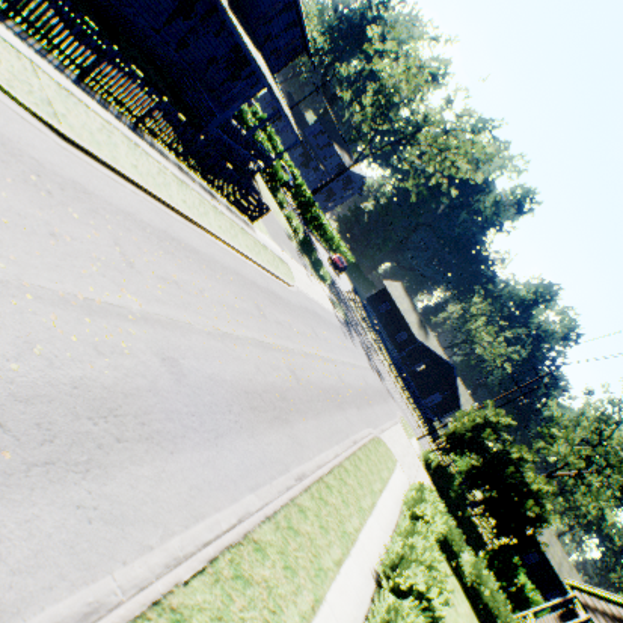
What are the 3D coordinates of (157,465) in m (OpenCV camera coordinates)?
(-2.30, 2.30, 6.83)

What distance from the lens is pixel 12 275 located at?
251 inches

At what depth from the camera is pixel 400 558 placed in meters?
13.3

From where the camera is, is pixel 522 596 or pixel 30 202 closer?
pixel 30 202

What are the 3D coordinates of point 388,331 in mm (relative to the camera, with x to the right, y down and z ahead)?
(11061, 3241, 71631)

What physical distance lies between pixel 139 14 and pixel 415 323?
56612mm

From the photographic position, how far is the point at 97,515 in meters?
5.26

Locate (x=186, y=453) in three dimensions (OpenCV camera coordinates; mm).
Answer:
(-2098, 2383, 7714)

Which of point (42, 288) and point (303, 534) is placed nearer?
point (42, 288)

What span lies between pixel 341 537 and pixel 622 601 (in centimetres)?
1705

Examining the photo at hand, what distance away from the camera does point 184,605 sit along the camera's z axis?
5.51 metres

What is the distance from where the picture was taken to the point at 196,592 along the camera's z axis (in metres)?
5.84

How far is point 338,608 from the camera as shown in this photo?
9271 millimetres

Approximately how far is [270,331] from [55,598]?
43.0 ft

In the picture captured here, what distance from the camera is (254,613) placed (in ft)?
21.9

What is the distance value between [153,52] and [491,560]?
129ft

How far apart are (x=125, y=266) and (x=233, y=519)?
17.7 feet

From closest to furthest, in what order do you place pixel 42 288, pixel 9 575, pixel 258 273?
1. pixel 9 575
2. pixel 42 288
3. pixel 258 273

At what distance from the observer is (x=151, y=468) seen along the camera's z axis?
667 centimetres

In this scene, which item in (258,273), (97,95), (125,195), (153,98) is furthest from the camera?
(258,273)

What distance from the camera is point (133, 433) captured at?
6.75 meters

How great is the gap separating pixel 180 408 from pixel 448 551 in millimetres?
20413

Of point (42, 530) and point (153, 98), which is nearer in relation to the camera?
point (42, 530)
